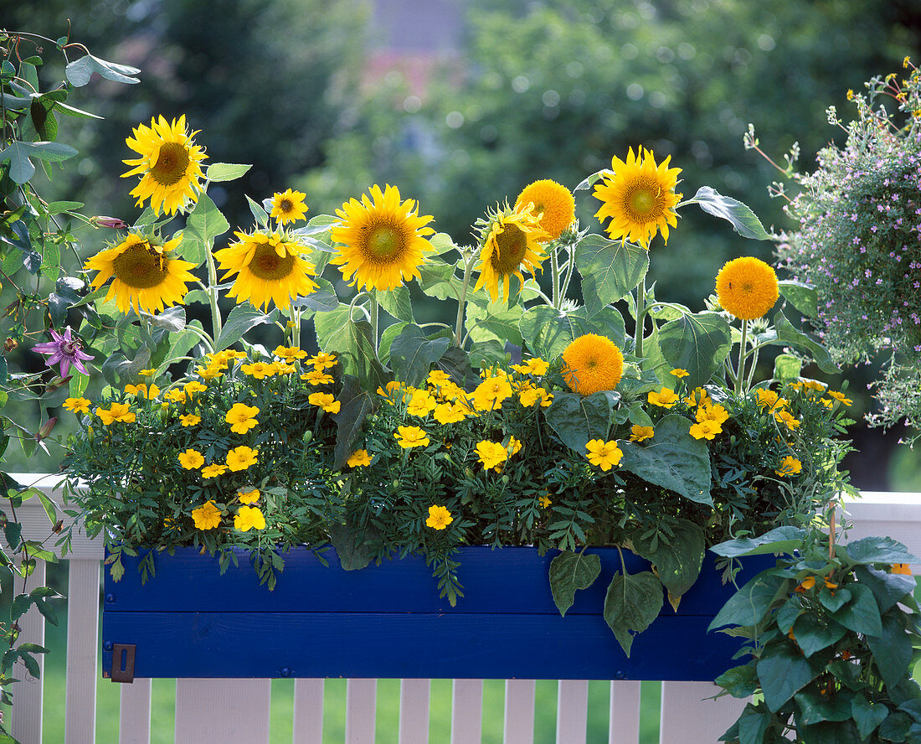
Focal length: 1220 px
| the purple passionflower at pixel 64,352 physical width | 0.09 meters |
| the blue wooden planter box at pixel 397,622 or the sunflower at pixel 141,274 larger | the blue wooden planter box |
